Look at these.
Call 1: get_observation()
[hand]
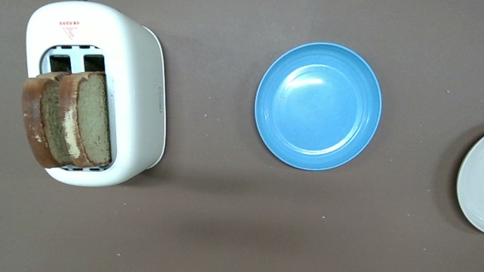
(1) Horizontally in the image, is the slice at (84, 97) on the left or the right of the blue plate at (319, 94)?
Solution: Left.
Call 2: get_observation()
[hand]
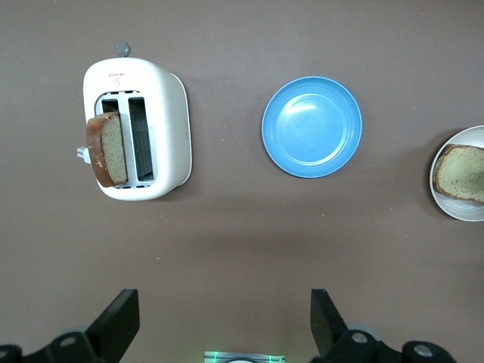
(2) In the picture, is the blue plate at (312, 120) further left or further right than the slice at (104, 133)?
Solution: Right.
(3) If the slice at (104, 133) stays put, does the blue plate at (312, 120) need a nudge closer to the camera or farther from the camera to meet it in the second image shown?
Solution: Closer.
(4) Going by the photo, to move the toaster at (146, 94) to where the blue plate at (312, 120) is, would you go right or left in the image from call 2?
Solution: Right.
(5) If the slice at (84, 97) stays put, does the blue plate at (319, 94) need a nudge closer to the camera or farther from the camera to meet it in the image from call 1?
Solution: Closer.
